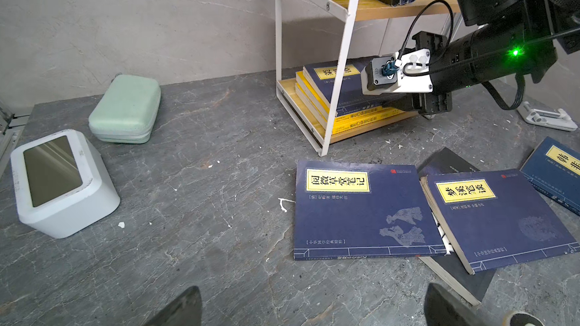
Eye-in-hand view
In the picture, is the pale green case located at (x=124, y=114) further left or further right than the navy book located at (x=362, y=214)? Left.
in the photo, does the navy book have to go down or up to get to the pale green case located at (x=124, y=114)? Up.
would the gripper's fingertips end up beyond the pale green case located at (x=124, y=114) after going 5 inches forward? No.
Will the fingertips stop short of the navy book if the gripper is pushed forward 4 inches? Yes.
